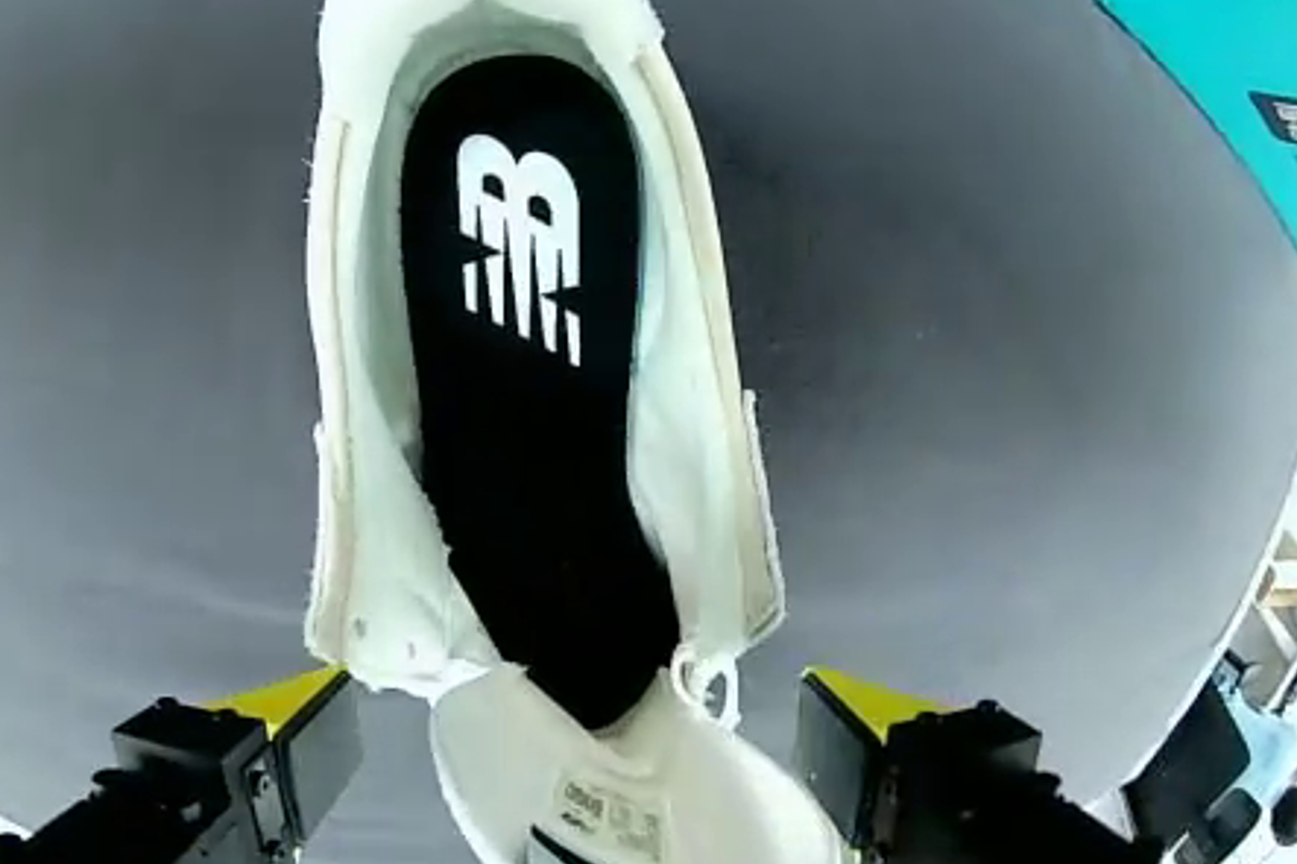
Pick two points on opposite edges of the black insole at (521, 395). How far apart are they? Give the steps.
True span ≈ 5.7 cm
Edge pixels: (419, 404), (629, 386)
Span in the image = √((629 − 419)² + (404 − 386)²) = 211 px
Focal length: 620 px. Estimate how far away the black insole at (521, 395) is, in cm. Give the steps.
Depth = focal length × true span / span in the image = 620 × 5.7 / 211 = 16.7 cm
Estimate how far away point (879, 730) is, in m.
0.077
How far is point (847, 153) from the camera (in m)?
0.177
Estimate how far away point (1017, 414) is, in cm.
22.7
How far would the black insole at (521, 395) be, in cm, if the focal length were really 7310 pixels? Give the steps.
Depth = focal length × true span / span in the image = 7310 × 5.7 / 211 = 197.5 cm
